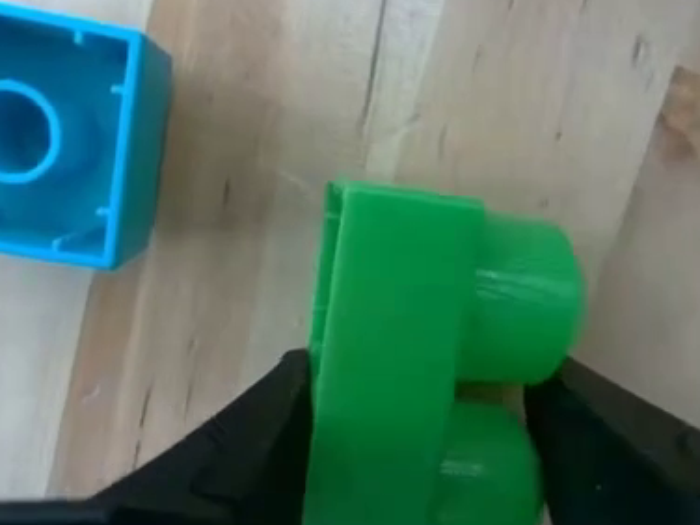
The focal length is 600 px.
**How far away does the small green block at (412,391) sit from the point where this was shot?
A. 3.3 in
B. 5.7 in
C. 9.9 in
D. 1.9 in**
A. 3.3 in

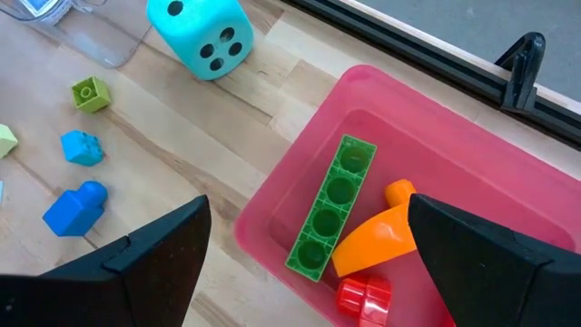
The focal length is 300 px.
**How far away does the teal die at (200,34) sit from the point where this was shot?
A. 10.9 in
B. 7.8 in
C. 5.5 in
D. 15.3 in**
A. 10.9 in

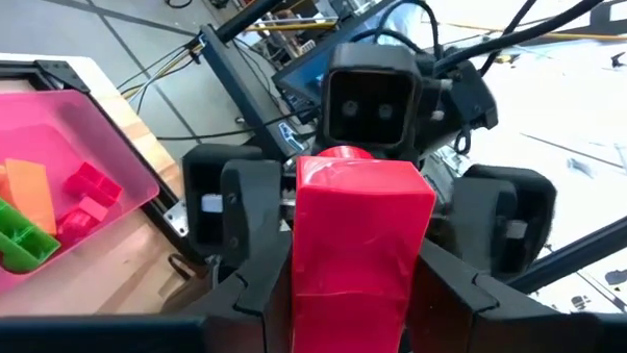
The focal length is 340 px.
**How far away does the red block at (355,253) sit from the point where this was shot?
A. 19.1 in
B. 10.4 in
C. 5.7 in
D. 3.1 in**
D. 3.1 in

